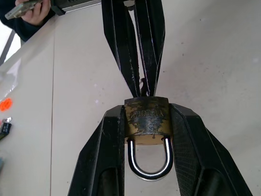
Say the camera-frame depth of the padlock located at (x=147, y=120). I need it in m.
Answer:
~0.087 m.
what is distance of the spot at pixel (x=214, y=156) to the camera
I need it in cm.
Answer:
~6.1 cm.
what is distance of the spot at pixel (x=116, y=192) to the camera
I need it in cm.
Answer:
~6.3 cm.
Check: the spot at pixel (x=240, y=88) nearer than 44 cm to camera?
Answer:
Yes.
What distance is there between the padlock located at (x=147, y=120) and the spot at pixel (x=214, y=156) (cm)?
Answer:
~3.3 cm.
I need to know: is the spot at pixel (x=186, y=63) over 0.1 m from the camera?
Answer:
Yes.
